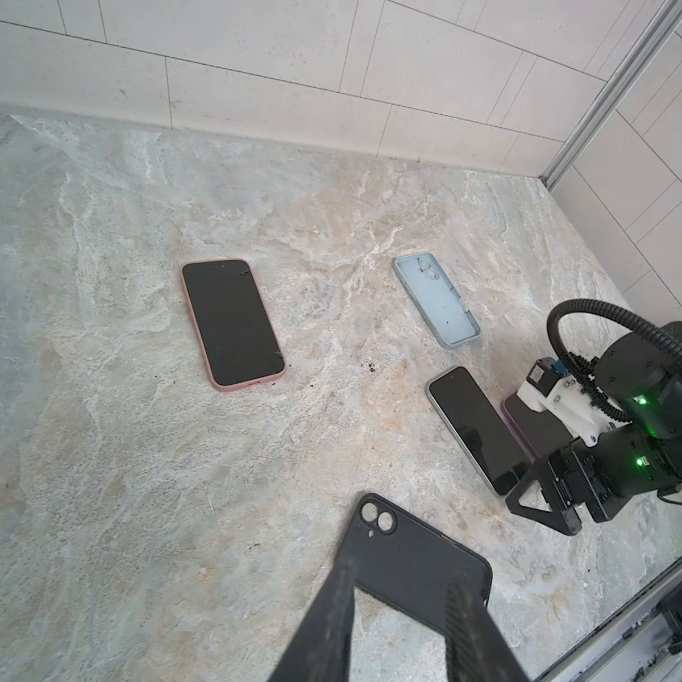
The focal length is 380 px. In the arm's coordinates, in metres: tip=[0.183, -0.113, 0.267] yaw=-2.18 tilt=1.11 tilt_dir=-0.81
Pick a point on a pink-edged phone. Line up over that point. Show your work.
Pink-edged phone: pixel (244, 358)
Where the gripper would land: (269, 629)
Error right in the picture: about -0.064 m
Error up in the picture: about 0.215 m
Picture right, in the arm's axes = (cos(yaw), sin(yaw)) = (cos(-2.18), sin(-2.18)) = (-0.572, -0.820)
Picture up, in the arm's axes = (-sin(yaw), cos(yaw)) = (0.820, -0.572)
Move = error right * picture right + error up * picture up = -0.064 * (-0.572, -0.820) + 0.215 * (0.820, -0.572) = (0.213, -0.070) m
Goal = tip + move = (0.183, -0.113) + (0.213, -0.070) = (0.396, -0.183) m
Distance to move = sqrt(0.213^2 + (-0.070)^2) = 0.224 m
Lined up before moving (within 0.02 m)? 0.224 >= 0.02, so no
